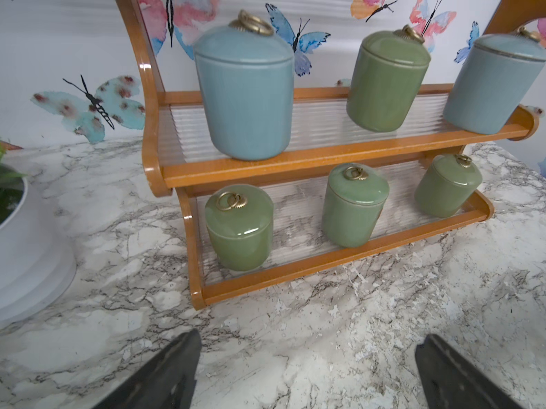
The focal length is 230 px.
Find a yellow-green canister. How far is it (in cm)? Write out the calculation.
Position in the image: (394, 56)
Edge pixels: (355, 66), (419, 88)
Span in the image = √((419 - 355)² + (88 - 66)²) = 68 px
Real span ≈ 7.2 cm
Depth = focal length × real span / span in the image = 230 × 7.2 / 68 = 24.4 cm
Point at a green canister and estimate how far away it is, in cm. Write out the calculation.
Position in the image: (357, 190)
Edge pixels: (334, 242), (366, 166)
Span in the image = √((366 - 334)² + (242 - 166)²) = 82 px
Real span ≈ 10.6 cm
Depth = focal length × real span / span in the image = 230 × 10.6 / 82 = 29.7 cm
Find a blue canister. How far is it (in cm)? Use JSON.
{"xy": [245, 59], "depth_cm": 15.5}
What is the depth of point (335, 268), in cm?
33.6
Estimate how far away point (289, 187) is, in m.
0.41
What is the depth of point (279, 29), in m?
0.43
